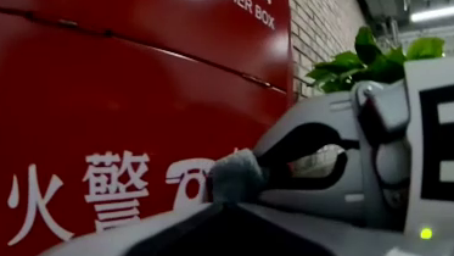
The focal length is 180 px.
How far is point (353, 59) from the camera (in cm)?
48.5
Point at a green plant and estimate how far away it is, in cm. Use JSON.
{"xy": [328, 71], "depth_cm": 52.3}
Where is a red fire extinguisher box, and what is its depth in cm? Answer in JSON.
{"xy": [115, 49], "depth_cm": 10.4}
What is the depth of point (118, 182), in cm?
10.4
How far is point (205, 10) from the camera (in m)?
0.15
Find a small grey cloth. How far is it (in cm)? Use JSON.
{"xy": [239, 177], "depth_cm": 13.6}
